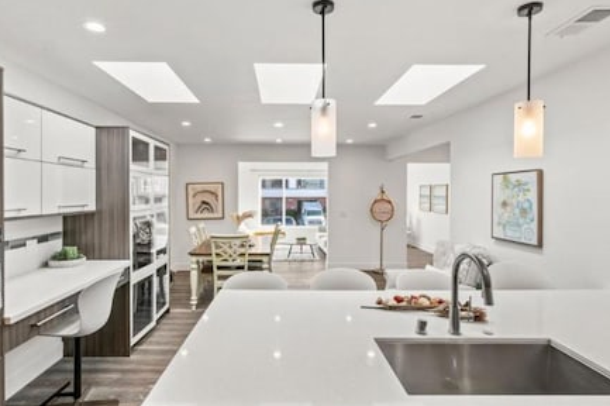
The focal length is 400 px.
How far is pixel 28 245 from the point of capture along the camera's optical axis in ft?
9.93

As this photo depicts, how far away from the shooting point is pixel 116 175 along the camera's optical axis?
145 inches

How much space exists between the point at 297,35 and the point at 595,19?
1.63 metres

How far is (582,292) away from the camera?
260 cm

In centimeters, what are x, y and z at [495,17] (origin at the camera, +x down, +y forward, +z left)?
(-100, 222, -102)

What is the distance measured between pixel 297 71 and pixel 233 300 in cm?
213

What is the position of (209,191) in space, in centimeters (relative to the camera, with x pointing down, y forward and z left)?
(-24, 773, 188)

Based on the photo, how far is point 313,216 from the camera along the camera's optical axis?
9.70m

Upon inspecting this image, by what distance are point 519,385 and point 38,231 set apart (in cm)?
342

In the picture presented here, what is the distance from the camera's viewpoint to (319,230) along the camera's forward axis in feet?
31.7

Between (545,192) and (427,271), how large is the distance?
129 centimetres

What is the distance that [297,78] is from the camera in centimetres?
363

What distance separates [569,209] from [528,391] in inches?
76.0

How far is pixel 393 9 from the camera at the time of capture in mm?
2091

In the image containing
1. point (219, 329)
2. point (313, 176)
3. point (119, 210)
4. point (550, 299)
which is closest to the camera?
point (219, 329)

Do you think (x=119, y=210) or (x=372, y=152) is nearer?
(x=119, y=210)

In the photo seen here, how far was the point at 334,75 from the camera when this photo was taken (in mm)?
3228

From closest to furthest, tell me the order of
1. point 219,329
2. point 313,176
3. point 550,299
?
point 219,329
point 550,299
point 313,176

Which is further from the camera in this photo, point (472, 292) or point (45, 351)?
point (45, 351)

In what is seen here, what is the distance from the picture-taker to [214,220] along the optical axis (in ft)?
25.7

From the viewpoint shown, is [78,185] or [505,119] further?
[505,119]

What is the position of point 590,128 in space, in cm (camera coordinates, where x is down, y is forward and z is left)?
(-52, 290, -199)

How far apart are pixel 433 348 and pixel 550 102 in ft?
8.57
